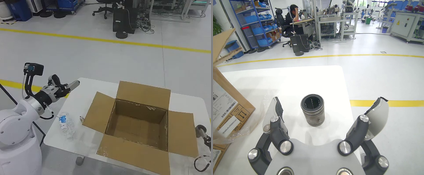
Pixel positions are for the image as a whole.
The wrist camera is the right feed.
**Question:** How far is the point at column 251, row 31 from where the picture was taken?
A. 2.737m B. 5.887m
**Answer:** A

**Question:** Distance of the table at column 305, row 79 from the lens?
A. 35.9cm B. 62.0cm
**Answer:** A

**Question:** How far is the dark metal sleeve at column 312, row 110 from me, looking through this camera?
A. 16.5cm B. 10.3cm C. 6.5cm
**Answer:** A

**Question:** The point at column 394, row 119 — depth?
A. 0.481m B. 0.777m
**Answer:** B

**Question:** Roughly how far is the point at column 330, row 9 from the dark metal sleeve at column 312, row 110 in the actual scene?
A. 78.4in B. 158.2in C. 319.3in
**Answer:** B

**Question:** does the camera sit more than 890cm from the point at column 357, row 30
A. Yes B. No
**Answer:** B

